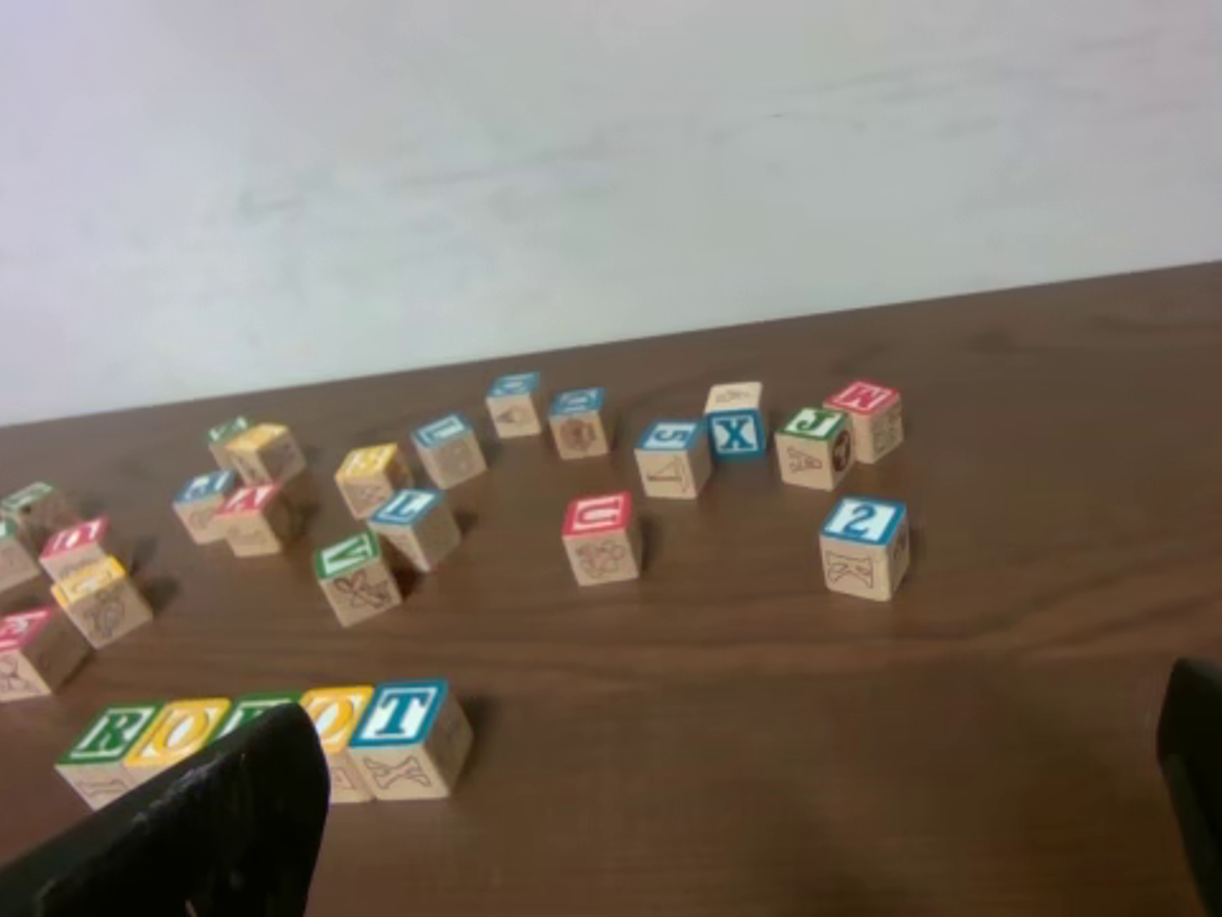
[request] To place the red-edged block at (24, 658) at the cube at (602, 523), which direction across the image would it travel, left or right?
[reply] right
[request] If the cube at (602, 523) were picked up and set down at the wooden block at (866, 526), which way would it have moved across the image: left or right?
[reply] right
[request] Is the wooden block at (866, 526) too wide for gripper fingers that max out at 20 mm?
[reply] yes
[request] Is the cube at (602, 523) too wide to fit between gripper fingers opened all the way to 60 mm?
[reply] no
